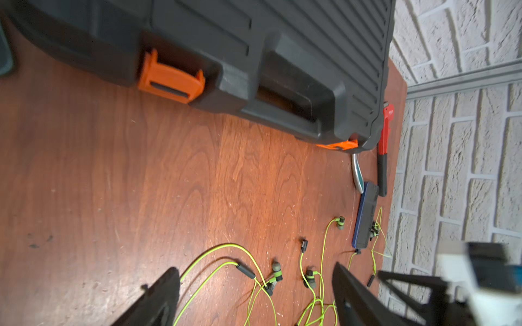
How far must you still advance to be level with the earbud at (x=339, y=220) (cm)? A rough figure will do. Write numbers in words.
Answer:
Twenty-one centimetres.
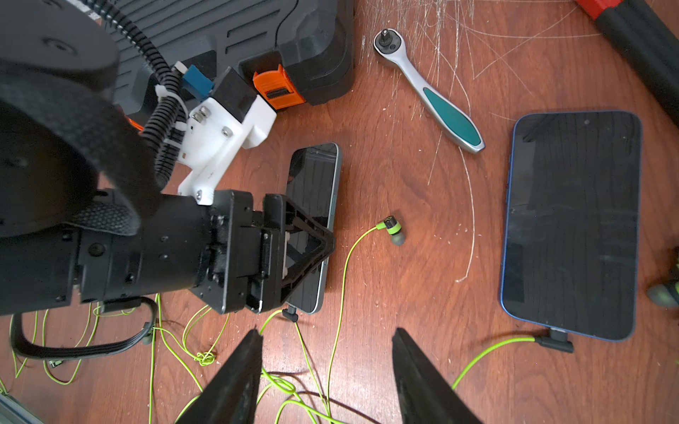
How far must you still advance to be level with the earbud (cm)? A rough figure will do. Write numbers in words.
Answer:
Twelve centimetres.
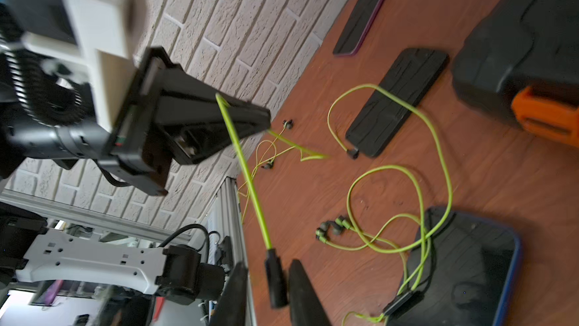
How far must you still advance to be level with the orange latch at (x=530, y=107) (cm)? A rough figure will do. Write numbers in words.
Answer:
Eight centimetres.
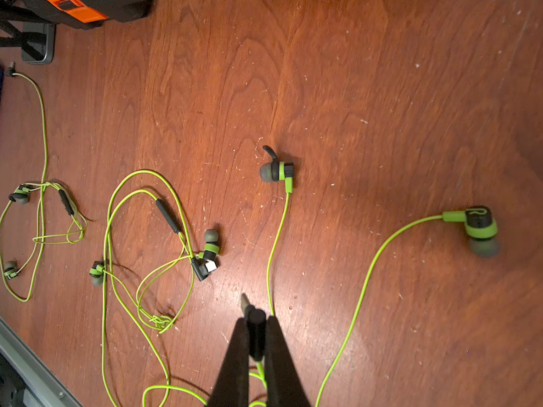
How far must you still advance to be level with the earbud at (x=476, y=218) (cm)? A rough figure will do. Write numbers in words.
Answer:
Four centimetres.
